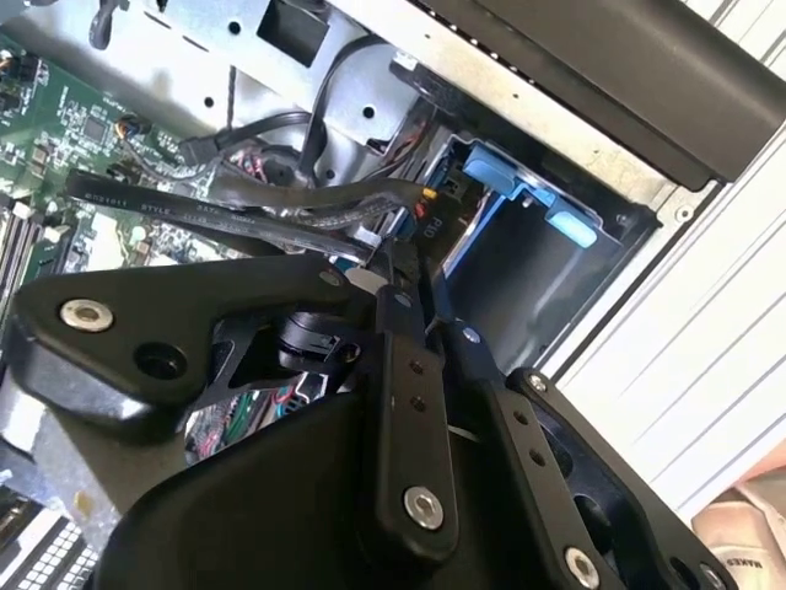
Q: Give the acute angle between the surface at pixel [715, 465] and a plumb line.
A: 90 degrees.
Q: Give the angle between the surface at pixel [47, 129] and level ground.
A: 3 degrees.
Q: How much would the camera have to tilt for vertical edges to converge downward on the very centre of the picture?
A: 24 degrees.
